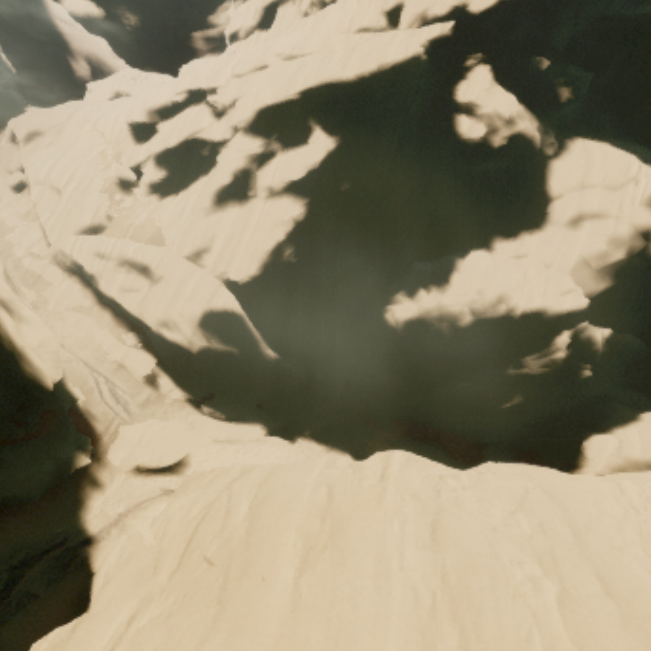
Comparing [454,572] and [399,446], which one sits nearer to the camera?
[454,572]

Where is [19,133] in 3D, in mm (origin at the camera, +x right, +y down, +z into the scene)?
(-21665, -13462, 41836)

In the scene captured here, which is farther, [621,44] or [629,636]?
[621,44]

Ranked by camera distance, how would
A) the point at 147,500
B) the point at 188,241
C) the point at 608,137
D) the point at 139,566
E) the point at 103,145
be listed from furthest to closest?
the point at 103,145, the point at 608,137, the point at 188,241, the point at 147,500, the point at 139,566

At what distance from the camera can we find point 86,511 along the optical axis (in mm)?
21078

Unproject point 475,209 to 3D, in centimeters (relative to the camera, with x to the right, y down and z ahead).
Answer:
(783, -605, 3572)

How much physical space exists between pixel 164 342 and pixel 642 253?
81.1 feet

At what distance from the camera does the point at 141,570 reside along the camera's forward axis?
1898 centimetres

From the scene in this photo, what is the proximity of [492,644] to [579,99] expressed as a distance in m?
34.2

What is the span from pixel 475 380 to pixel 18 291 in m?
22.9

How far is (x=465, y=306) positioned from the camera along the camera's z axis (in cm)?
3163

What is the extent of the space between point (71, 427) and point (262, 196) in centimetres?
1627

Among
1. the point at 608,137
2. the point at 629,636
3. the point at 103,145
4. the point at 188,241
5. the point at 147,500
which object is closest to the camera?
the point at 629,636

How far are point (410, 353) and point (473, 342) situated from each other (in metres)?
3.16

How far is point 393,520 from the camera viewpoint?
1249cm

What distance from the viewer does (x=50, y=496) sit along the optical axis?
20631 millimetres

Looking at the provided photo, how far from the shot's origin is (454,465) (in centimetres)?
3427

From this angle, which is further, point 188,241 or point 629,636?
point 188,241

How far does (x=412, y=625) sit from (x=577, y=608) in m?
2.96

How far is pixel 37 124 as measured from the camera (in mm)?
42472

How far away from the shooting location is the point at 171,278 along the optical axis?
3209cm

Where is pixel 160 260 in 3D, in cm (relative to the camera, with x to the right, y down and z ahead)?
(-913, -345, 3278)

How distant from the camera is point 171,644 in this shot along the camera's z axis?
35.0 feet
